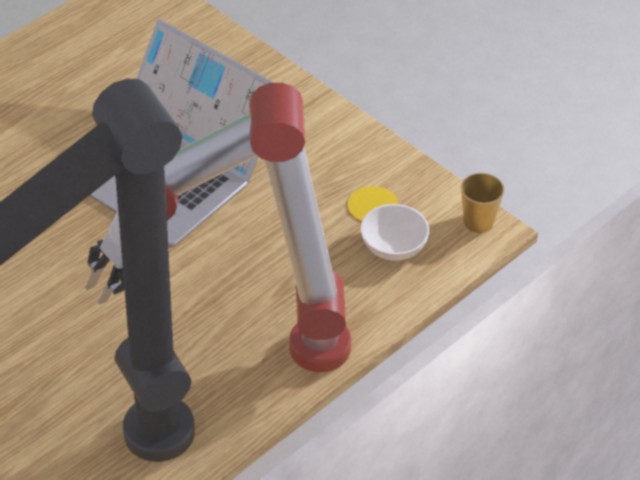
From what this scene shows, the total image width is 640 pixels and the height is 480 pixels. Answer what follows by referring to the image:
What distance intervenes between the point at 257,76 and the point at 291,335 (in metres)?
0.56

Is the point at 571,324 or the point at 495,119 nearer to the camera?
the point at 571,324

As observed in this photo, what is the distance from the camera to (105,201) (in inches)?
126.83

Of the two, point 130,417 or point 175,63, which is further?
point 175,63

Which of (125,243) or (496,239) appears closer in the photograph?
(125,243)

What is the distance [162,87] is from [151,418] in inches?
32.89

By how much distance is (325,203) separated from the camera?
323.9cm

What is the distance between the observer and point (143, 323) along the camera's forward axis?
259.2cm

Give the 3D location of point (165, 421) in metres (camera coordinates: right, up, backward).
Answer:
(-0.259, -0.305, -2.784)

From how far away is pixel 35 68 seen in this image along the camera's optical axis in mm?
3500

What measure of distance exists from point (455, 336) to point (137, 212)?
504mm

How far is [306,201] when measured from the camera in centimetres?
267.1

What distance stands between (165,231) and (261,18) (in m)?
2.44

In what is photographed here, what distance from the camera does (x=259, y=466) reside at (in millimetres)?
3763

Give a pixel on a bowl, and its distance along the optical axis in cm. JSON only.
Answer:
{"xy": [394, 231], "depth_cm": 318.2}

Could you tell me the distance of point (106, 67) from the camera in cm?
350.4

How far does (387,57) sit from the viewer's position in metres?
4.72

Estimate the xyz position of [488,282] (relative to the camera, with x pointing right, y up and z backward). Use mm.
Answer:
(421, -106, -4143)
